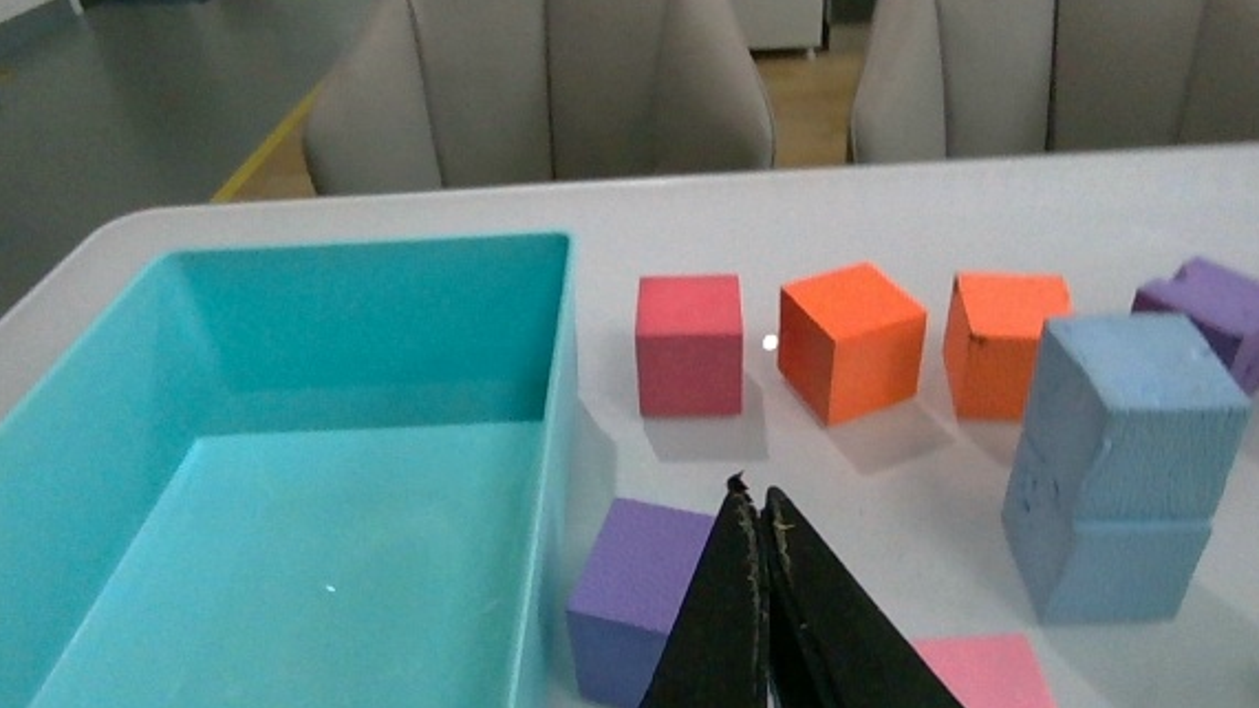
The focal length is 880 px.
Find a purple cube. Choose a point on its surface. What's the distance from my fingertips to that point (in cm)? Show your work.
Where the fingertips would meet: at (729, 485), depth: about 10.2 cm
Purple cube: at (642, 596), depth: about 32.9 cm
Ahead = object depth - fingertip depth = 32.9 - 10.2 = 22.7 cm
Right of the fingertips: about -1.2 cm
Down from the fingertips: about 9.0 cm
Distance = sqrt(ahead^2 + right^2 + down^2) = sqrt(22.7^2 + (-1.2)^2 + 9.0^2) = 24.4 cm
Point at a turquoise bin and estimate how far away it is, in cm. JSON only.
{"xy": [281, 510], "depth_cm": 46.4}
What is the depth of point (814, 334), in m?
0.47
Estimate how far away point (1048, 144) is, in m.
0.98
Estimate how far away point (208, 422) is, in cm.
51.9
